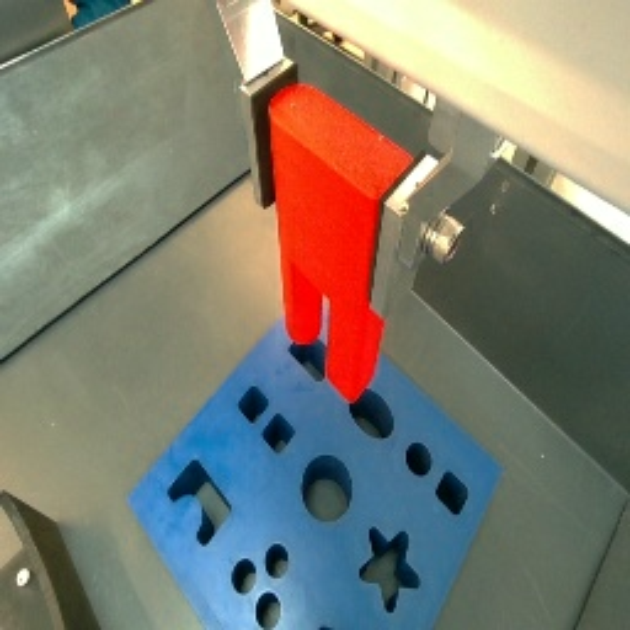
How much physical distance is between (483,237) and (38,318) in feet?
1.691

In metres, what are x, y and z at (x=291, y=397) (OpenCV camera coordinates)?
(-0.016, 0.059, 0.366)

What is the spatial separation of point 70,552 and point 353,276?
1.201 ft

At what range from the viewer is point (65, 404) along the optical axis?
1.369 feet

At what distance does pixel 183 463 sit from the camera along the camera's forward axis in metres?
0.338

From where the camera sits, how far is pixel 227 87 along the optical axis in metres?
0.576

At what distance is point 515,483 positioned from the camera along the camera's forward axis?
37.6cm

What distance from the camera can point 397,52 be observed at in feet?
0.269

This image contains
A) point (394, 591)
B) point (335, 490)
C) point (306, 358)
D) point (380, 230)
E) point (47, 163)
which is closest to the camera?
point (380, 230)

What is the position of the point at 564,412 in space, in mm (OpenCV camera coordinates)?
(264, 75, 391)

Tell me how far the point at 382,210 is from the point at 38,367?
18.51 inches

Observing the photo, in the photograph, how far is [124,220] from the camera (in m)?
0.504

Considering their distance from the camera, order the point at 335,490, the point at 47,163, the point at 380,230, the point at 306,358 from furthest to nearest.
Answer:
the point at 47,163, the point at 306,358, the point at 335,490, the point at 380,230

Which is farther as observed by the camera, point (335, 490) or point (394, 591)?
point (335, 490)

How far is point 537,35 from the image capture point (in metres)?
0.063

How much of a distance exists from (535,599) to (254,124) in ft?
1.239

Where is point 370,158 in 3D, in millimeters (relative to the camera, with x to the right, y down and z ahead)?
(19, -36, 117)

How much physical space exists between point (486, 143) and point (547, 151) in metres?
0.024

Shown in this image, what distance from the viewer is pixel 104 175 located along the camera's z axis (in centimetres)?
49.5

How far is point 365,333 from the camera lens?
0.488 feet

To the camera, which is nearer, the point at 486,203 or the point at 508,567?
the point at 508,567

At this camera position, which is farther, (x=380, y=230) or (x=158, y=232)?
(x=158, y=232)

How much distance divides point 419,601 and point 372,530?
5.1 cm
